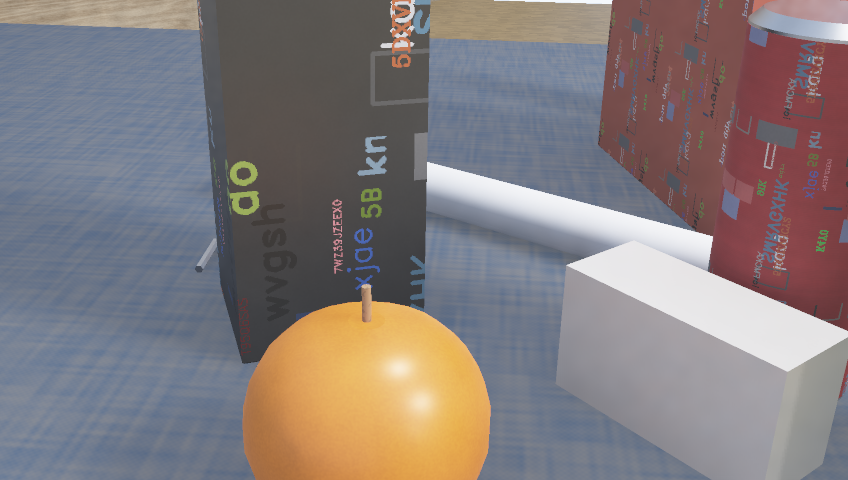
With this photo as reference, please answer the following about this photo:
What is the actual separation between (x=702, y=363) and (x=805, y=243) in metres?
0.052

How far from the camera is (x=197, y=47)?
0.826 metres

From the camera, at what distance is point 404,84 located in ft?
1.043

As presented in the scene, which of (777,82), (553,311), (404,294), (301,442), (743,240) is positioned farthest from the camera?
(553,311)

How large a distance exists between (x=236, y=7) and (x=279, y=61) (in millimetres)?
22

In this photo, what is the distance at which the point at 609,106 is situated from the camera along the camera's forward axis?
0.564 metres

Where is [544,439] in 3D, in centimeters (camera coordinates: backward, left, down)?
(-30.3, -4.0, 6.6)

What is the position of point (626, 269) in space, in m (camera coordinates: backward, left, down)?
(-0.312, -0.069, 0.010)

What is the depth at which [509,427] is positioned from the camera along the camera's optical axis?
1.013ft

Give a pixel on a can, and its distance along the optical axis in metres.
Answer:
(789,162), 0.282 metres

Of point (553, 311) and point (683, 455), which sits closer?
point (683, 455)

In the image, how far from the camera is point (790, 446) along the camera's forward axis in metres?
0.273

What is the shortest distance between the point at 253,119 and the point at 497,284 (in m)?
0.147

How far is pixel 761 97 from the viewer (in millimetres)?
284

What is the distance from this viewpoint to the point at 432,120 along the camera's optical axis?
0.632 meters

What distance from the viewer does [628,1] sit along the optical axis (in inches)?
20.75

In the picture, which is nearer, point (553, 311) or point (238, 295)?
point (238, 295)

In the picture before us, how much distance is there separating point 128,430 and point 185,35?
637 mm
